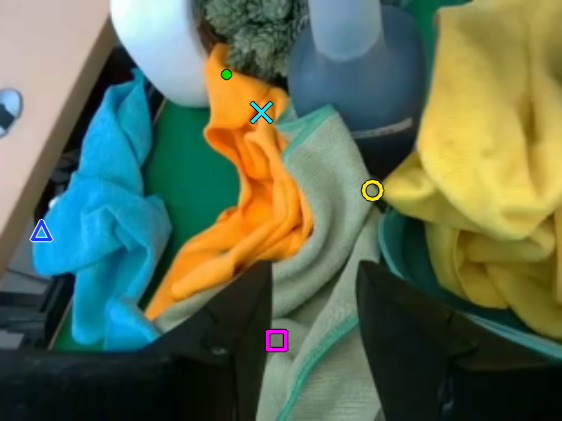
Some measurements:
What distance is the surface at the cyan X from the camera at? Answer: 328mm
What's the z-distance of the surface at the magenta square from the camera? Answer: 229mm
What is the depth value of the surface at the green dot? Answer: 334mm
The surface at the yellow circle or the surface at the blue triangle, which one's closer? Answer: the surface at the yellow circle
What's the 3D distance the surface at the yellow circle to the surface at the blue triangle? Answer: 346mm
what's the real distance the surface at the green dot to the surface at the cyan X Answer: 48mm
